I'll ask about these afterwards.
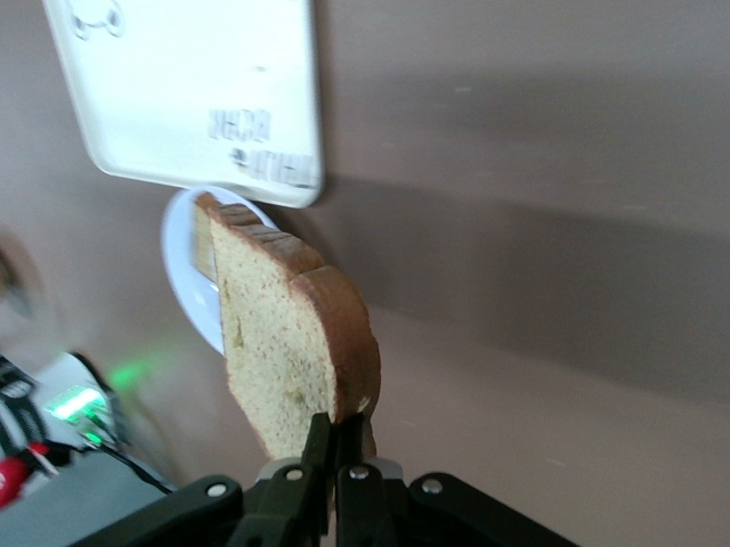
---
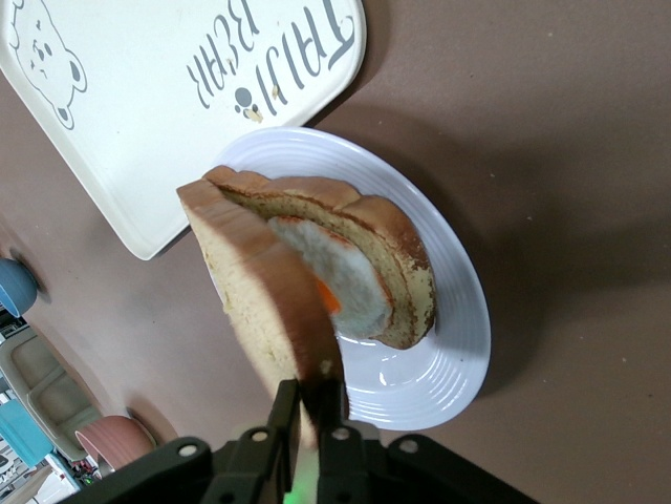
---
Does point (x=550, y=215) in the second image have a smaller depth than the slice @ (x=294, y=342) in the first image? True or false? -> False.
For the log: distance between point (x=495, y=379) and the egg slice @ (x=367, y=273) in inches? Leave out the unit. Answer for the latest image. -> 4.8
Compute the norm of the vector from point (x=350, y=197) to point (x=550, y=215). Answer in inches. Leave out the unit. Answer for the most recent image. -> 3.7
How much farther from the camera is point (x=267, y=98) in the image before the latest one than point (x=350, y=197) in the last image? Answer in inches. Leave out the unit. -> 7.6
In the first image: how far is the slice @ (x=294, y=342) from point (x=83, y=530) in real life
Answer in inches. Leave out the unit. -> 38.2
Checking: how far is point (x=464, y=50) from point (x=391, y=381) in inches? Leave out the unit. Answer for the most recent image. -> 7.9
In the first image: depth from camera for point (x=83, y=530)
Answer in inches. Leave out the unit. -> 32.9
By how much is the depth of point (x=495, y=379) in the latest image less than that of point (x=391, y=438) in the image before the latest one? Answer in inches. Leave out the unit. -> 8.9
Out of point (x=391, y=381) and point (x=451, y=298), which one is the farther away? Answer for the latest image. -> point (x=391, y=381)
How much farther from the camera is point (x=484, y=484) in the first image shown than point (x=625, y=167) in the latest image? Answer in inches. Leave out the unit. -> 10.7
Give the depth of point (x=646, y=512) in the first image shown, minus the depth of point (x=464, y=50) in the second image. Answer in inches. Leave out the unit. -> 6.8
